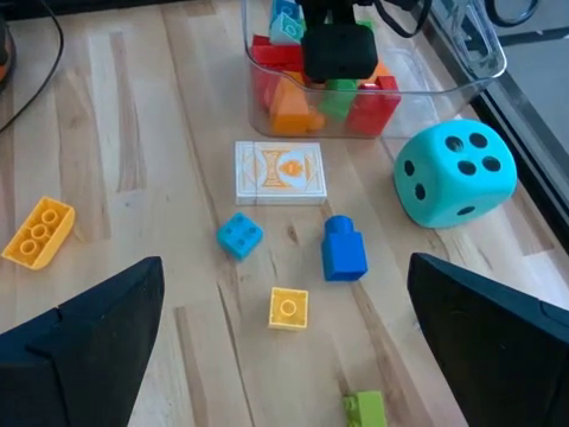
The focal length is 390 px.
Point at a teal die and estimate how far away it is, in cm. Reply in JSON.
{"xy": [454, 161], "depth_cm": 34.2}
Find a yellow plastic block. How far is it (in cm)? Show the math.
Location: (32, 248)
Edges: (20, 264), (64, 204)
Size in pixels = sqrt((64 - 20)**2 + (264 - 204)**2) = 74 px
Real size ~ 6.4 cm
Distance = focal length * real size / size in pixels = 390 * 6.4 / 74 = 33.7 cm
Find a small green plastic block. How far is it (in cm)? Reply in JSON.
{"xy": [364, 408], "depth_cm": 29.3}
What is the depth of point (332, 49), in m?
0.331
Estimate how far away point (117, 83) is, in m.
0.457
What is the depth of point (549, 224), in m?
0.413
